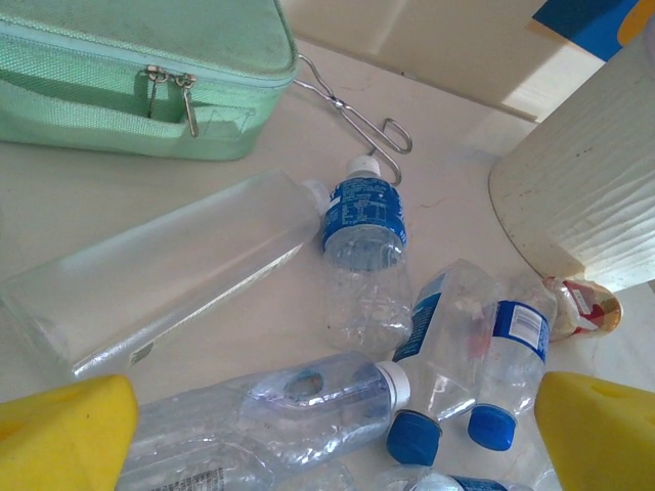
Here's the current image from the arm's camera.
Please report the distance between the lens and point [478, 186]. 51.0 cm
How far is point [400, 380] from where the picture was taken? 25.2 cm
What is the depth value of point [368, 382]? 23.3 cm
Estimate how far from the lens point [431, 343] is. 27.3 cm
